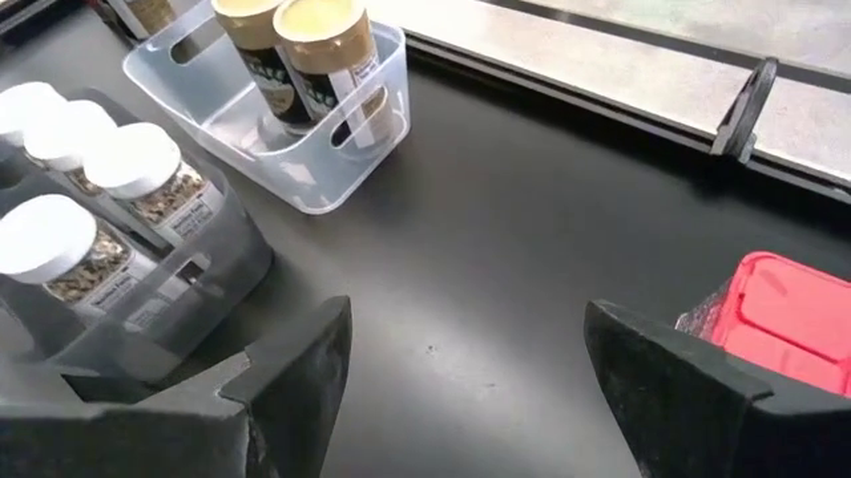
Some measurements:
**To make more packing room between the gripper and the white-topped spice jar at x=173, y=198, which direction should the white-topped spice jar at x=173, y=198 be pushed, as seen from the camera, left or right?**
Left

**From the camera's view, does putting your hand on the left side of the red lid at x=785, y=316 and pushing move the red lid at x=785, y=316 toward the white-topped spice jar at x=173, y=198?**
No

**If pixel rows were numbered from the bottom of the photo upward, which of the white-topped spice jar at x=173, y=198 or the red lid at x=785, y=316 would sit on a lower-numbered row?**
The red lid

